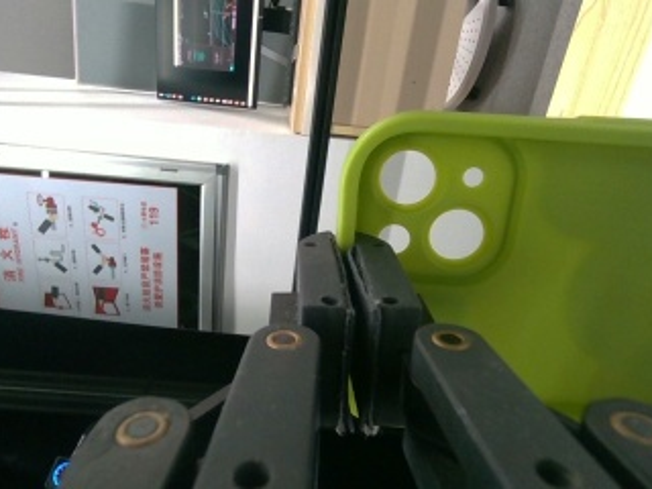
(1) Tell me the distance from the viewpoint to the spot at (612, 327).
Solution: 0.14 meters
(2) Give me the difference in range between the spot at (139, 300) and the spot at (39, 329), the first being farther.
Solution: 0.26 meters
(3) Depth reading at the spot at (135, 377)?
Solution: 1.17 meters
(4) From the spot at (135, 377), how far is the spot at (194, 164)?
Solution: 0.61 meters
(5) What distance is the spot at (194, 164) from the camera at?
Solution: 1.21 meters
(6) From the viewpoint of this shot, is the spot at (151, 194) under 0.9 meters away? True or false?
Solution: False
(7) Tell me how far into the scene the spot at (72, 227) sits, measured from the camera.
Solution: 1.25 meters
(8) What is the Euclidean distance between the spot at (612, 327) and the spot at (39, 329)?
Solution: 1.28 meters
